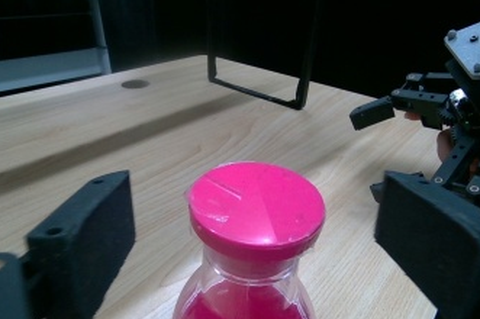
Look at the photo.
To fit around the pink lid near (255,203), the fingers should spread 4 centimetres.
